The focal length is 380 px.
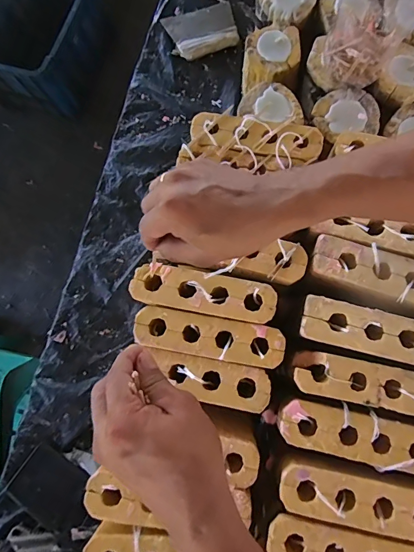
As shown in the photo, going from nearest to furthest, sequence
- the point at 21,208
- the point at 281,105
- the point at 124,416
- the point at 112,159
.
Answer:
the point at 124,416 → the point at 281,105 → the point at 112,159 → the point at 21,208

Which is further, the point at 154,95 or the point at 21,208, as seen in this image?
the point at 21,208

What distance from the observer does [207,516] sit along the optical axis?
281mm

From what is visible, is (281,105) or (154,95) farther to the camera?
(154,95)

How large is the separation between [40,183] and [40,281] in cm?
37.1

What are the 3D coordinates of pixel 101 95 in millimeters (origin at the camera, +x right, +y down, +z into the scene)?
(-403, -689, 1412)

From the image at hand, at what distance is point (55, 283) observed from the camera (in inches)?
54.37

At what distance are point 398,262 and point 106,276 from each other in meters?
0.433

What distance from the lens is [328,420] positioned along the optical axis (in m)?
0.403

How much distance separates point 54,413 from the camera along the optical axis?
615 millimetres

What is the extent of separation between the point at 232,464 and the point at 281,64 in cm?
51.0

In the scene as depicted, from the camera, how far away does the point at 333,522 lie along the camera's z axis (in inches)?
15.19

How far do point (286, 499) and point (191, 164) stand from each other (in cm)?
33.0

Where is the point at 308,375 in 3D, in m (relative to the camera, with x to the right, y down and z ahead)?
(0.106, 0.102, 0.409)

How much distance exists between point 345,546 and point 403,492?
0.074 m

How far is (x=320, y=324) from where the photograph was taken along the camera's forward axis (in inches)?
16.25

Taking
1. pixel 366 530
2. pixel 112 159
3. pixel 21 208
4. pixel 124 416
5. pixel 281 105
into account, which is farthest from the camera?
pixel 21 208

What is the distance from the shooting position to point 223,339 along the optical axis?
419 mm

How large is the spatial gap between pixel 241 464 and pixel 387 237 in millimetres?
284

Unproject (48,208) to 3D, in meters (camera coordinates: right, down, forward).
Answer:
(-0.590, -0.258, 1.443)

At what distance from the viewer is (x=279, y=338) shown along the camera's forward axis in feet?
1.353

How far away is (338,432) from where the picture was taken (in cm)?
40.0
